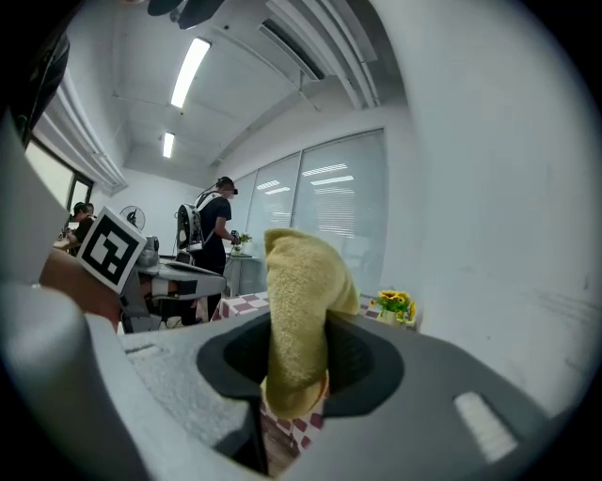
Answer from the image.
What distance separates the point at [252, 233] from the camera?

2.3 m.

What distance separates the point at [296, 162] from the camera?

1.9 m.

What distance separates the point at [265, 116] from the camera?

2.3 m.

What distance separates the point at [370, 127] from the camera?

1.2 m.

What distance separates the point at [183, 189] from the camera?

3.7 m.

